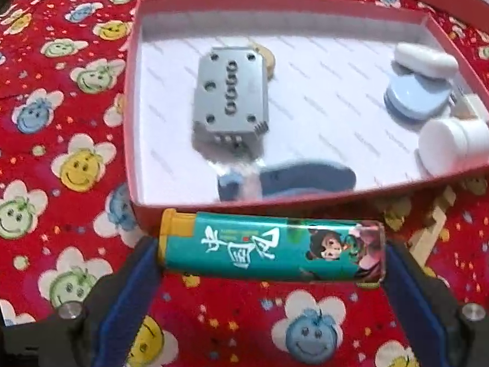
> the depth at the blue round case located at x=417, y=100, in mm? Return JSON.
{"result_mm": 240}
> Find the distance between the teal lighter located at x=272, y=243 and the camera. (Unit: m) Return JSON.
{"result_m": 0.109}
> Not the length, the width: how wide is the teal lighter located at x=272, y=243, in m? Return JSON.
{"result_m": 0.021}
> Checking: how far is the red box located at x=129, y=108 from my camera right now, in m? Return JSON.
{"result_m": 0.171}
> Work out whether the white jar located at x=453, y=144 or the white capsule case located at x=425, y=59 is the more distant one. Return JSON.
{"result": "white capsule case"}
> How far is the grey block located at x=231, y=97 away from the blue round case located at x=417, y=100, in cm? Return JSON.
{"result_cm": 14.5}
